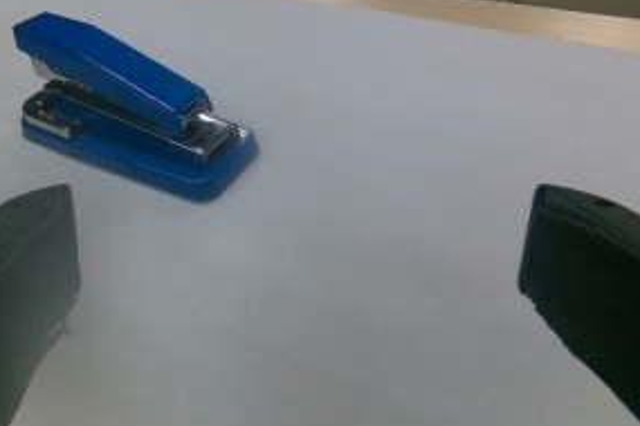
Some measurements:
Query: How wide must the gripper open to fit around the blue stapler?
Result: 57 millimeters
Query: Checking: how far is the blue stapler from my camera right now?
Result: 242 millimeters
